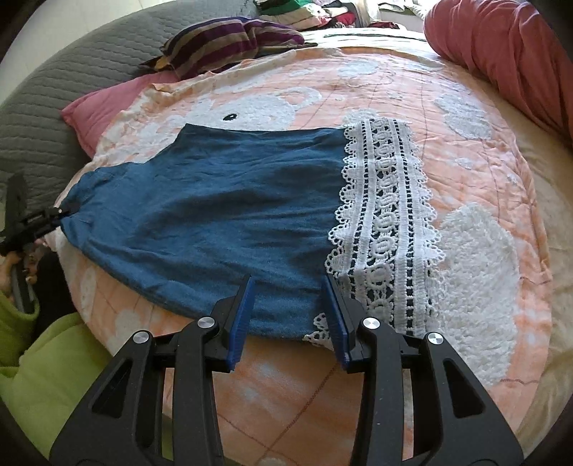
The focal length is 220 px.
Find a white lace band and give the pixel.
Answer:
[387, 222]

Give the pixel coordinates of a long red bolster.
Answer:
[501, 54]

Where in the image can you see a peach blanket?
(484, 251)

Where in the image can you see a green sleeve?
(47,376)

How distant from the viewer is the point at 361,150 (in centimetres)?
17.2

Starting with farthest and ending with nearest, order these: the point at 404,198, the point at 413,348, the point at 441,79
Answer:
the point at 441,79 → the point at 404,198 → the point at 413,348

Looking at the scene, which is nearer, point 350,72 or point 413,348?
point 413,348

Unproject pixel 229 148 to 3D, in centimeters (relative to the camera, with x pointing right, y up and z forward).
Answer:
(-6.8, 9.6, 24.9)

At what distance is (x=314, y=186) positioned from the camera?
0.550ft

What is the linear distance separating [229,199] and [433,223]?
6.21 inches

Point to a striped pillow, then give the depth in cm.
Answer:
(229,43), 58.6 cm

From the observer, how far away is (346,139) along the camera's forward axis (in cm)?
19.0

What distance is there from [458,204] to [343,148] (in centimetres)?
11.1

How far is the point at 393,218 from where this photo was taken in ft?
0.41

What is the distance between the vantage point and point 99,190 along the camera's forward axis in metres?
0.26

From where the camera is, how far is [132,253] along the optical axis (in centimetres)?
16.9

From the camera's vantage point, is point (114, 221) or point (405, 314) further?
point (114, 221)

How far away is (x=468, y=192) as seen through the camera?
134mm

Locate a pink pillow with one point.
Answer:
(104, 111)

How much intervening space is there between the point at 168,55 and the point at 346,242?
0.96 m

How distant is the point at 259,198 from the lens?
17.3 centimetres

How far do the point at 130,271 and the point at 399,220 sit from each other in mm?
216

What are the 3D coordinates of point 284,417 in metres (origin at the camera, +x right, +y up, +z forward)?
(-0.001, -0.099, 0.085)
